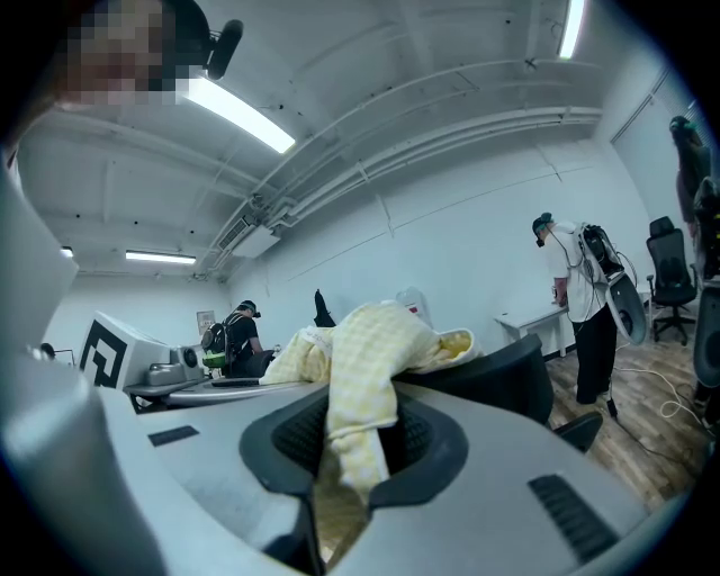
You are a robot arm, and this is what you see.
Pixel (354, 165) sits one hundred fifty-six centimetres from the camera.
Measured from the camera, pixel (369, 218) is two hundred twelve centimetres away.
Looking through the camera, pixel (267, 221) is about two hundred eighteen centimetres away.
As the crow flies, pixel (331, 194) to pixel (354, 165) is forty-six centimetres.
